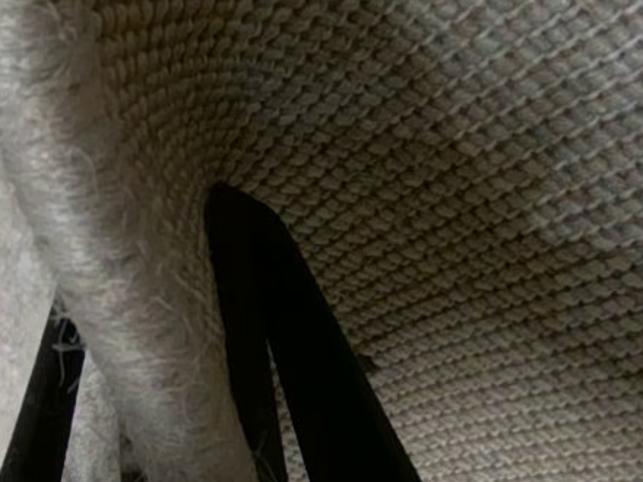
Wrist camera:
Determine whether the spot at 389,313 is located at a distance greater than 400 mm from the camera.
No.
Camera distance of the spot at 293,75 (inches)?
6.9 in.
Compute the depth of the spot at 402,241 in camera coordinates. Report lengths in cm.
20.1 cm.
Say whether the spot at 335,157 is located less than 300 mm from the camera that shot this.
Yes.
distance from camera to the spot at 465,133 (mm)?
182 mm.
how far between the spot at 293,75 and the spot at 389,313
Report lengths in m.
0.059 m.
